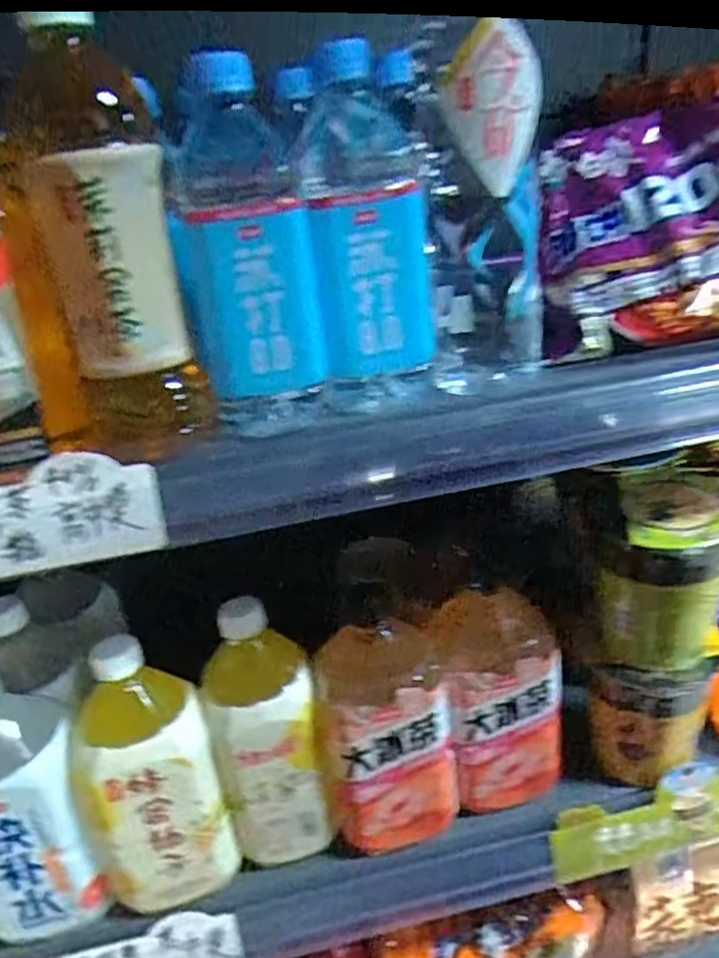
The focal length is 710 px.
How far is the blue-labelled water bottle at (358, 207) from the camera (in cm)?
36.9
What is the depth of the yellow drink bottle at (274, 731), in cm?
52.0
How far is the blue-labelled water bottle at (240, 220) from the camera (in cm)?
36.7
